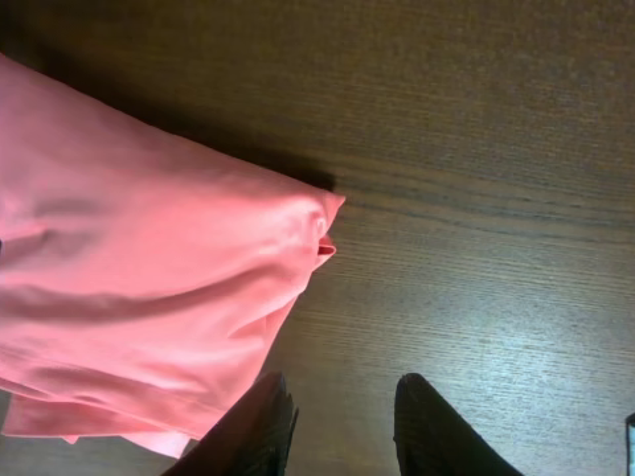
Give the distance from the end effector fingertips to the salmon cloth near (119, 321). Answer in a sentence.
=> The distance from the fingertips to the salmon cloth near (119, 321) is 0.166 m.
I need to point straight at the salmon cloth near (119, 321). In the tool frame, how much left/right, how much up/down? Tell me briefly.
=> Shift 0.113 m to the left and 0.058 m down.
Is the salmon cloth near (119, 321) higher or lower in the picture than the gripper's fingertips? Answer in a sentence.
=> The salmon cloth near (119, 321) is higher in the picture.
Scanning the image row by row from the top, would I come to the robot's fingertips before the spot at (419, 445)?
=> Yes.
